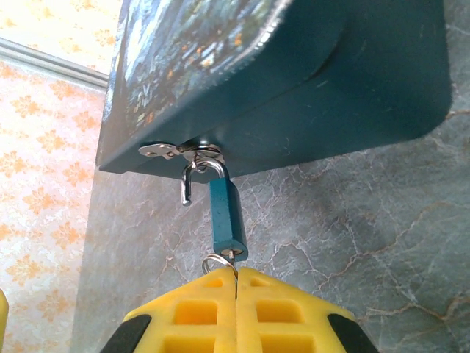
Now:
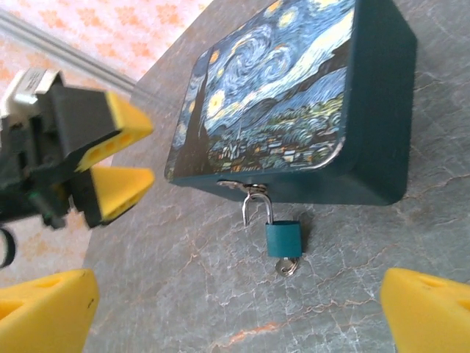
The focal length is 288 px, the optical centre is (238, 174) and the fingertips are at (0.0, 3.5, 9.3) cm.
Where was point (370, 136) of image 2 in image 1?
out of view
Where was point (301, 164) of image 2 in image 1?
[226, 59]
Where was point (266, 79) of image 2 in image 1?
out of view
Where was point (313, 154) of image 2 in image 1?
[244, 28]
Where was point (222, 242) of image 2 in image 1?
[196, 237]
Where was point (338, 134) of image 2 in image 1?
out of view
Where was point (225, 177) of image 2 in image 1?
[143, 138]
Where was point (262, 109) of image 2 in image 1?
[174, 7]
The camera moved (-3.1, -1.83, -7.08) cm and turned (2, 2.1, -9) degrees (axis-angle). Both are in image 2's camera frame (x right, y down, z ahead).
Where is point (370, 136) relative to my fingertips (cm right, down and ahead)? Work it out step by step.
Match in image 1: out of view, so can't triangulate
Depth by eye ≈ 13.8 cm
Right of the camera = (x - centre x) · depth / focal length = (370 - 238) · 13.8 / 288 = 6.3 cm
Down from the camera = (y - centre y) · depth / focal length = (136 - 174) · 13.8 / 288 = -1.8 cm
Offset = (right, down, depth) - fingertips = (6.3, -1.8, 13.8) - (0.0, 3.5, 9.3) = (6.3, -5.3, 4.5) cm
If I closed now, would that point be between the fingertips? no
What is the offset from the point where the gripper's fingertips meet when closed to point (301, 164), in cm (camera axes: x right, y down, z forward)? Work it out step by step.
Match in image 1: (226, 59)
Lens distortion: small
Without the rotation = (226, 59) rotated by (-2, -2.1, 9) degrees = (233, 69)
Parallax in y = 69 - 164 = -95 px
Pixels from centre = 69 - 174 = -105 px
Depth = (focal length · move down - pixels from centre · move ahead) / parallax = (288 · (-1.83) - (-105) · (-7.08)) / (-95) = (-527.04 - 743.4) / (-95) = -1270.44 / (-95) = 13.4 cm
Right of the camera = (x - centre x) · depth / focal length = (301 - 238) · 13.4 / 288 = 2.9 cm
Down from the camera = (y - centre y) · depth / focal length = (164 - 174) · 13.4 / 288 = -0.5 cm
Offset = (right, down, depth) - fingertips = (2.9, -0.5, 13.4) - (0.0, 3.5, 9.3) = (2.9, -4.0, 4.1) cm
If I closed now, would that point be between the fingertips? no
